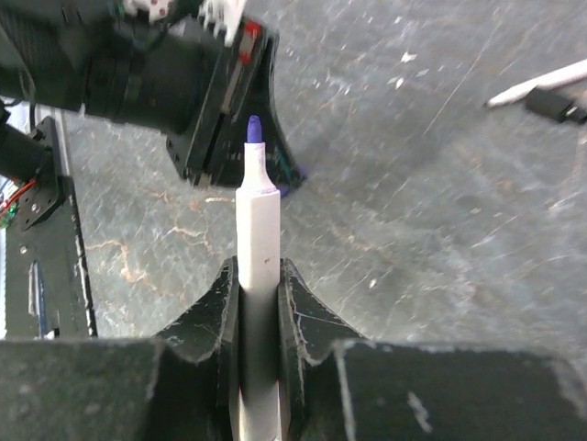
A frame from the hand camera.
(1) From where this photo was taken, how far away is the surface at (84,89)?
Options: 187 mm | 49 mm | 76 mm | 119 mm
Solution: 187 mm
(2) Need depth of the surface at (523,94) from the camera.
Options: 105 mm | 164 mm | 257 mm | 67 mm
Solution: 257 mm
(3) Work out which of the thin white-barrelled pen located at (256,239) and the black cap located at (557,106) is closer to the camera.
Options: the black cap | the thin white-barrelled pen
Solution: the thin white-barrelled pen
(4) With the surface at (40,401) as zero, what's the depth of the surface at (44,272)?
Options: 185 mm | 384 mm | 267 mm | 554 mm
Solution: 384 mm
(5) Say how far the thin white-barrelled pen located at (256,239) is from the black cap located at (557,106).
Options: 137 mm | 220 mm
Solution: 220 mm
